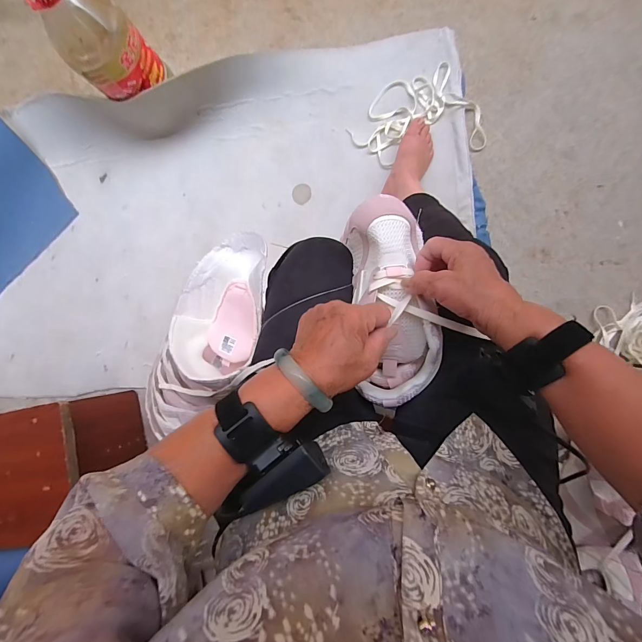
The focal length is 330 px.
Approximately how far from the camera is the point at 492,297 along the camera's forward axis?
27.8 cm

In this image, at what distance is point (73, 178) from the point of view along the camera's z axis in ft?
2.951

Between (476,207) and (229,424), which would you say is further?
(476,207)

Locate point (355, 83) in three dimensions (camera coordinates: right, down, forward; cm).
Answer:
(8.0, -54.7, 76.9)

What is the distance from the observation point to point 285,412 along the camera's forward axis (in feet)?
0.857

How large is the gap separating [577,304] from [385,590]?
2.480ft

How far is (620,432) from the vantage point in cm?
21.6

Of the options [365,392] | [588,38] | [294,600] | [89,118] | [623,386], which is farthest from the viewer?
[89,118]

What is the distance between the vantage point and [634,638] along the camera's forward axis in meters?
0.161

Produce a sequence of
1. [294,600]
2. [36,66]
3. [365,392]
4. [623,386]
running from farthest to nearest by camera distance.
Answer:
[36,66]
[365,392]
[623,386]
[294,600]

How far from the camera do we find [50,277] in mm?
899

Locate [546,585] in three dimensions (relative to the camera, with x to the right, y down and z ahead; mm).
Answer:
(122, 143, 181)

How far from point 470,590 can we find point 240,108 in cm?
94.3

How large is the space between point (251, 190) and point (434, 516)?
784 millimetres

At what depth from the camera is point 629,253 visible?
0.689 meters

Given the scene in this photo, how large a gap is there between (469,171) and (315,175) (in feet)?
1.122

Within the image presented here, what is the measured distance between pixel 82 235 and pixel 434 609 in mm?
1064

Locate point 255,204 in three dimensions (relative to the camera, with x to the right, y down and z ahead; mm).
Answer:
(-159, -283, 810)

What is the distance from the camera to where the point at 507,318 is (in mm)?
270

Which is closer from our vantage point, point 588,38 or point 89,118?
point 588,38

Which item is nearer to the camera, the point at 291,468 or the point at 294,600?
the point at 294,600

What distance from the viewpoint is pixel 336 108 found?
778mm

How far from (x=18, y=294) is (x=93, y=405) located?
0.477 m
